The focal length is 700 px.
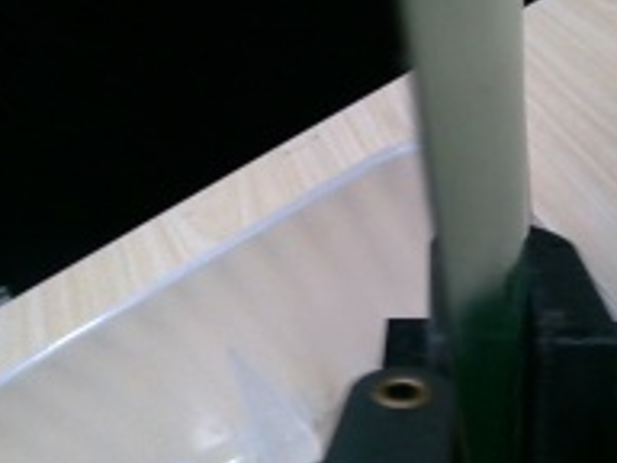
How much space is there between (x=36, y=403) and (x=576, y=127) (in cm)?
24.7

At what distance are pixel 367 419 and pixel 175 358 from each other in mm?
178

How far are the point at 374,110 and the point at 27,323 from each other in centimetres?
21.2

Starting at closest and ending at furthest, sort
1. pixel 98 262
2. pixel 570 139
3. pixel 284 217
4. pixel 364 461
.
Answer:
1. pixel 364 461
2. pixel 284 217
3. pixel 570 139
4. pixel 98 262

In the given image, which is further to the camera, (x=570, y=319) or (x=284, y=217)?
(x=284, y=217)

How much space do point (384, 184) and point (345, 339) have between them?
66 millimetres

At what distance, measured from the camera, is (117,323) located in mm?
223

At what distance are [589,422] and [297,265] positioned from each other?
16.3 centimetres

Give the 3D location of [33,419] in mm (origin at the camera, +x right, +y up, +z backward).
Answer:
(-84, -59, -235)

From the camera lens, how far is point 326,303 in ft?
0.800

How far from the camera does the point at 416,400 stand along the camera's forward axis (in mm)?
70

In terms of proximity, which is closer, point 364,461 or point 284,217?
point 364,461

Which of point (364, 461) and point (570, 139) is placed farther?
point (570, 139)

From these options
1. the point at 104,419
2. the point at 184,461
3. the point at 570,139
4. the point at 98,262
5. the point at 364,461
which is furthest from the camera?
the point at 98,262

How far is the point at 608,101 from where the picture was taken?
1.033 feet

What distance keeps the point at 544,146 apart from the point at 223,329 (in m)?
0.175

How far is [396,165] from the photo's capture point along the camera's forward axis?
8.59 inches

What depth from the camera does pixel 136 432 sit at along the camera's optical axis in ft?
0.825

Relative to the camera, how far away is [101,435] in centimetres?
24.8

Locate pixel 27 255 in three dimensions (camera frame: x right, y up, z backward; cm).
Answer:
(-35.4, -3.1, -96.7)

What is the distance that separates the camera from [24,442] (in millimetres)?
239

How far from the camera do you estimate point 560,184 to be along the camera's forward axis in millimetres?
298

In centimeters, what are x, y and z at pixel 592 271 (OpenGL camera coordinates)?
(11.4, -1.6, -26.5)
